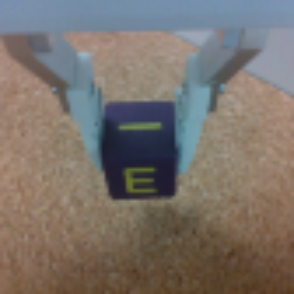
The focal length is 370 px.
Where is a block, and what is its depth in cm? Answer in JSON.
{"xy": [141, 155], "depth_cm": 17.3}
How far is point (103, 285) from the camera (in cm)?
21.9
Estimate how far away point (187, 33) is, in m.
0.36
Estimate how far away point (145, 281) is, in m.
0.22
